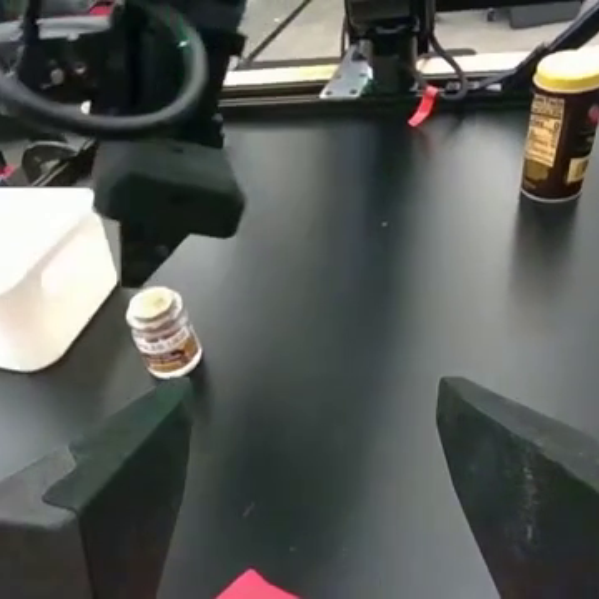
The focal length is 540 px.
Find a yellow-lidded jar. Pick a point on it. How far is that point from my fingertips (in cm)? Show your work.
Where the fingertips would meet: pixel (317, 399), depth: about 11.0 cm
Yellow-lidded jar: pixel (571, 77), depth: about 38.7 cm
Ahead = object depth - fingertip depth = 38.7 - 11.0 = 27.7 cm
Right of the fingertips: about 21.0 cm
Down from the fingertips: about -18.4 cm
Distance = sqrt(ahead^2 + right^2 + down^2) = sqrt(27.7^2 + 21.0^2 + (-18.4)^2) = 39.3 cm
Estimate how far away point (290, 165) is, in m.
0.583
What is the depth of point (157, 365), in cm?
37.1
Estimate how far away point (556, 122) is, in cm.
40.9
